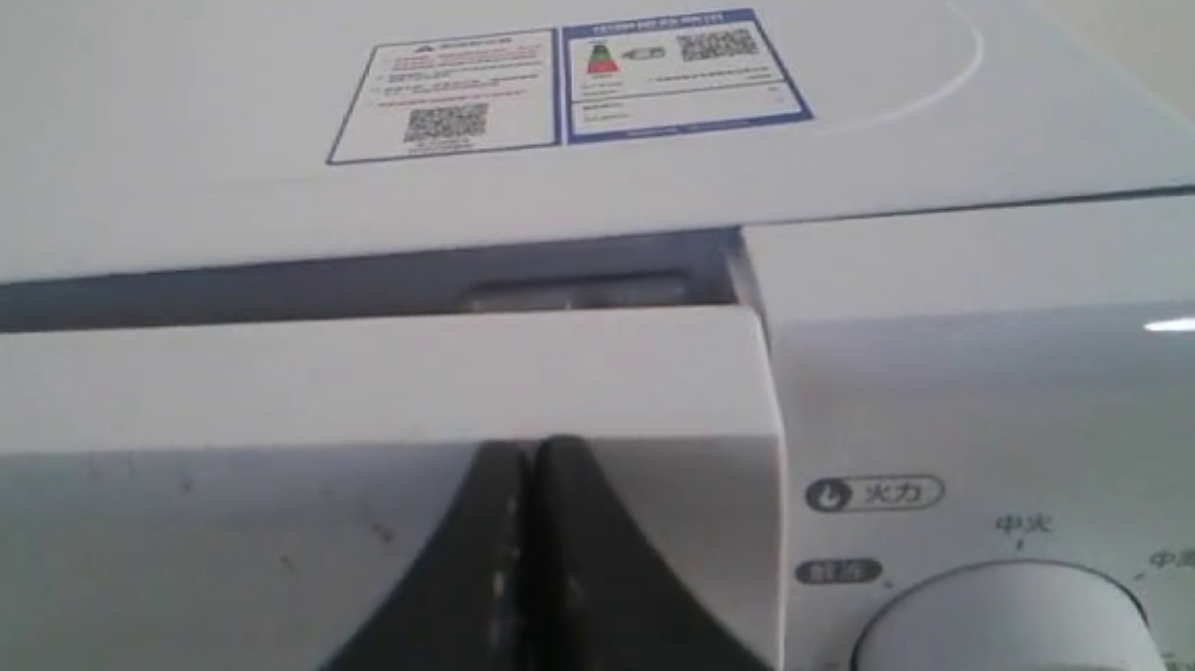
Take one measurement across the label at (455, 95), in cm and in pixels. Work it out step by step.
True size ≈ 4.3 cm
Endpoints: (351, 104), (554, 87)
Size in the image = √((554 - 351)² + (104 - 87)²) = 204 px
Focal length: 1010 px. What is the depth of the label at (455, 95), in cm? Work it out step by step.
Distance from the camera = focal length · true size / size in the image = 1010 · 4.3 / 204 = 21.3 cm
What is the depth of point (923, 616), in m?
0.154
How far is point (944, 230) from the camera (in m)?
0.149
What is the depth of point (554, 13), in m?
0.253
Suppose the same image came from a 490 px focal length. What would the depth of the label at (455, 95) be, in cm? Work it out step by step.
Distance from the camera = focal length · true size / size in the image = 490 · 4.3 / 204 = 10.3 cm
